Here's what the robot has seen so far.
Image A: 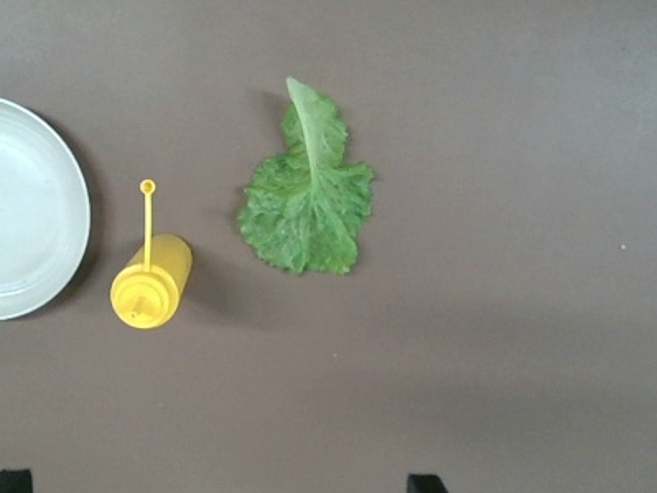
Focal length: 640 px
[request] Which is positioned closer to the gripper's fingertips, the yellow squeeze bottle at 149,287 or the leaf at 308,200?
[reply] the yellow squeeze bottle
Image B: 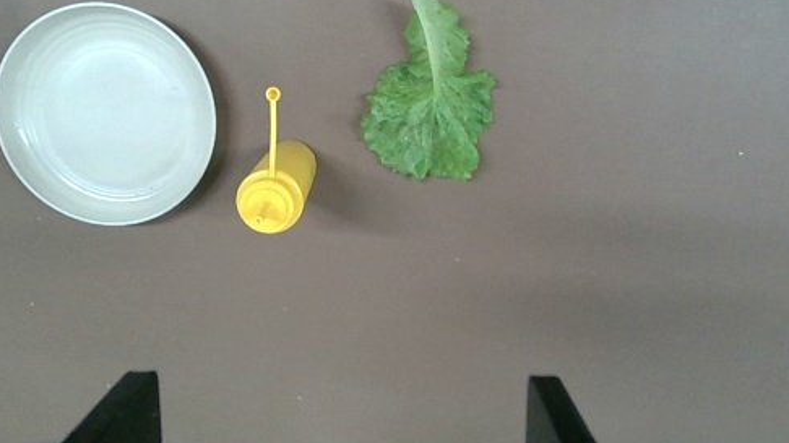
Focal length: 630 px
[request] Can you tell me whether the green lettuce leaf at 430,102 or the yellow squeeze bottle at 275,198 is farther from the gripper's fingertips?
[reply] the green lettuce leaf
